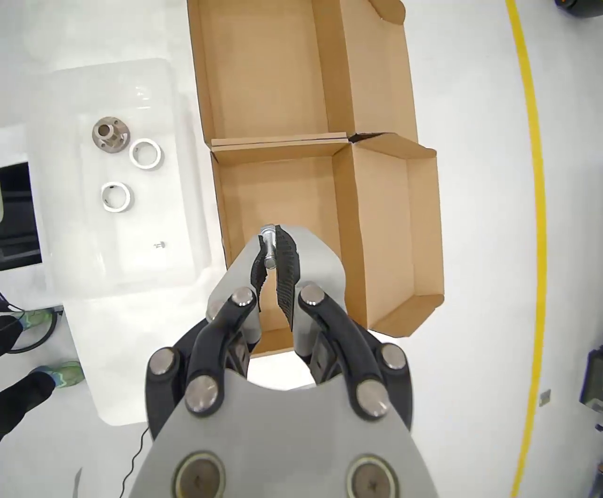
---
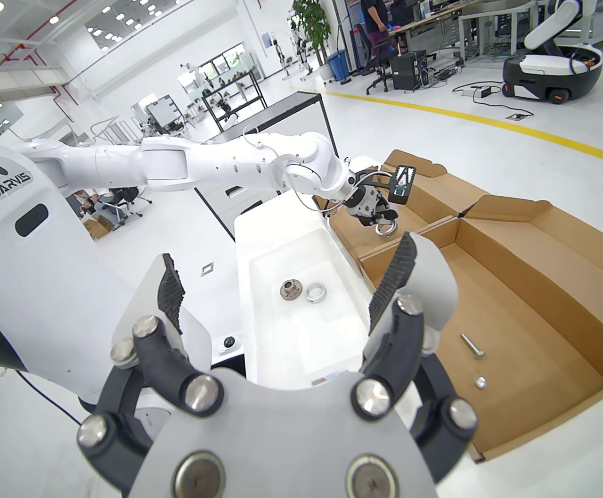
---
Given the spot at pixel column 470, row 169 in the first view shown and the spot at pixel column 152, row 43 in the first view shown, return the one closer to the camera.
spot at pixel column 152, row 43 in the first view shown
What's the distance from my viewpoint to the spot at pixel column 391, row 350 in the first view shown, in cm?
7.3
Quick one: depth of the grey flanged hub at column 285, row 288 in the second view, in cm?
54.7
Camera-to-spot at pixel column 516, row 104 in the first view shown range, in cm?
122.4
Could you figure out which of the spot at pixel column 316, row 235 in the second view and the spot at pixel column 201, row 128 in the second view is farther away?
spot at pixel column 201, row 128 in the second view
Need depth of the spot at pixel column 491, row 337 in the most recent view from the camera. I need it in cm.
32.8
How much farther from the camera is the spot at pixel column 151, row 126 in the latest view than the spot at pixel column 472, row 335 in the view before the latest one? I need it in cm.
386.5
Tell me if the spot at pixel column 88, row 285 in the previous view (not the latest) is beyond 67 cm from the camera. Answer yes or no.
no
